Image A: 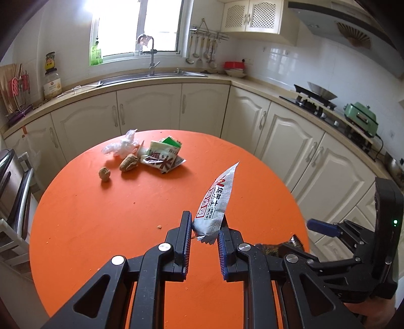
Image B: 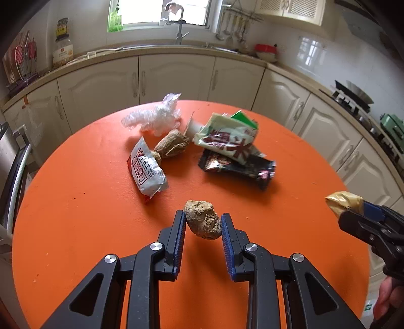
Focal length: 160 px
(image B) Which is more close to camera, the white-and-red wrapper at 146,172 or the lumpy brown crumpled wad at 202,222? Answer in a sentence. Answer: Pretty sure it's the lumpy brown crumpled wad.
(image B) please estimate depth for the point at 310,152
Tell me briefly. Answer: Roughly 298 millimetres.
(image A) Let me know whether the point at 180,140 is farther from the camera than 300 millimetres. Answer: yes
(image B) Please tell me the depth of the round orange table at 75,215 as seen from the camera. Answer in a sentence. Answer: It's roughly 142 millimetres from the lens.
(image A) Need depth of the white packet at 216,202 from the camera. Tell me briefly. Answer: Maybe 111 millimetres.
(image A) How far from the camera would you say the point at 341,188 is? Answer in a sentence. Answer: It's 670 millimetres away.
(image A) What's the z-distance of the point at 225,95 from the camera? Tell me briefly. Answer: Approximately 1145 millimetres.
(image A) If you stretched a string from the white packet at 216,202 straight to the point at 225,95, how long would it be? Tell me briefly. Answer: Just about 1237 millimetres.
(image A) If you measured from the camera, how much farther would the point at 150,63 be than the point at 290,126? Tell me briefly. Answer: Something like 235 millimetres.
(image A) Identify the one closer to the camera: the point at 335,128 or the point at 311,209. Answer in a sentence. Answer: The point at 335,128 is closer to the camera.
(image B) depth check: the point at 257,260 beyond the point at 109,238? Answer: no
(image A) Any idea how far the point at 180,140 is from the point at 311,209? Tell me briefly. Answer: roughly 968 millimetres
